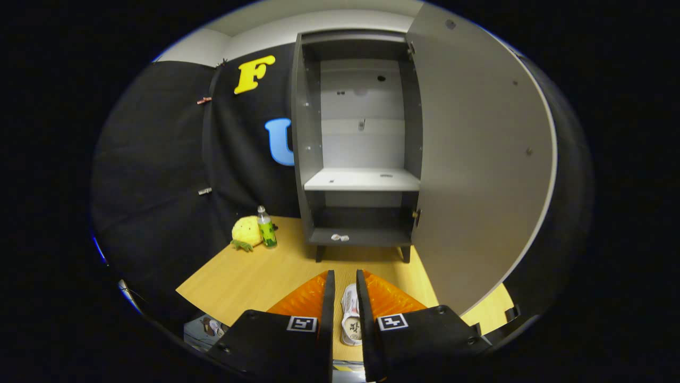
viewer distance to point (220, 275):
467 mm
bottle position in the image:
(266, 227)
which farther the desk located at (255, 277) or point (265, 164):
Point (265, 164)
